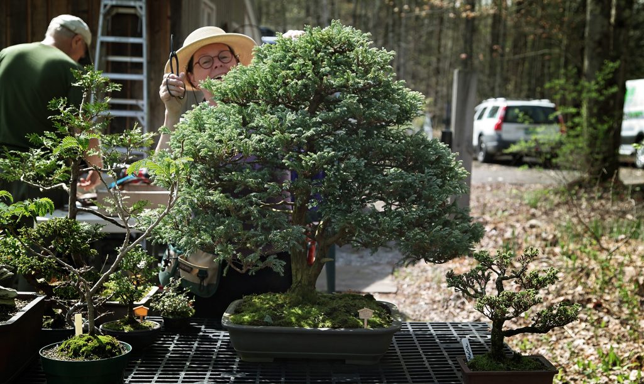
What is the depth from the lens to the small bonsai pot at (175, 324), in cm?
287.3
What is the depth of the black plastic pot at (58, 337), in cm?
259.8
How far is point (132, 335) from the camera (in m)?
2.588
